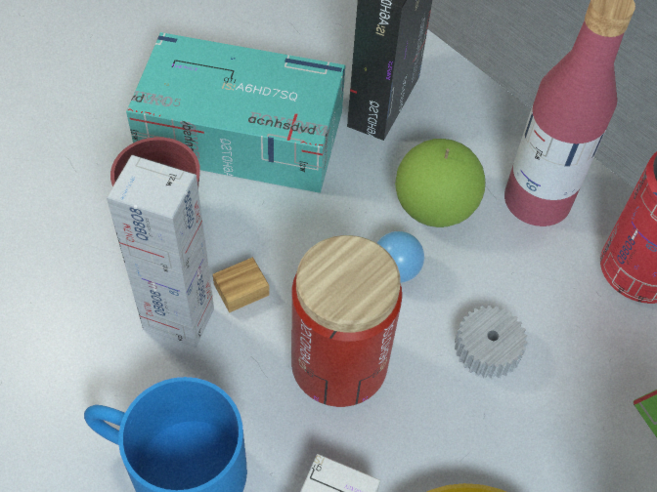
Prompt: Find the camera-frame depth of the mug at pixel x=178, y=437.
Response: The mug at pixel x=178, y=437 sits about 70.8cm away.

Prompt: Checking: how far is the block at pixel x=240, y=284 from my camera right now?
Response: About 76.5cm from the camera.

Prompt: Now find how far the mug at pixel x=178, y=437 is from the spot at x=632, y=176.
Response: That's roughly 147.4cm.

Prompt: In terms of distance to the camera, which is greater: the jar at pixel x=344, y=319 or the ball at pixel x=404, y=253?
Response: That's the ball.

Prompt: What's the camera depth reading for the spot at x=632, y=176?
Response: The spot at x=632, y=176 sits about 195.2cm away.

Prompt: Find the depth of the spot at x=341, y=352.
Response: About 64.6cm from the camera.

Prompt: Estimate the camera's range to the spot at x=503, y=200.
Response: Approximately 84.4cm.

